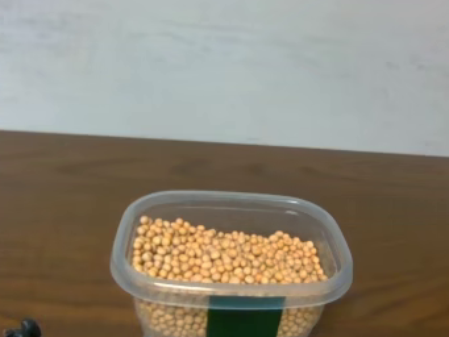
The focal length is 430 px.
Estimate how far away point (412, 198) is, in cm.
54.1
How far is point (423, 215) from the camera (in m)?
0.51
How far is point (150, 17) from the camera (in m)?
0.52
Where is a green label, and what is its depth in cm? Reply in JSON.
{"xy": [240, 328], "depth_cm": 27.6}
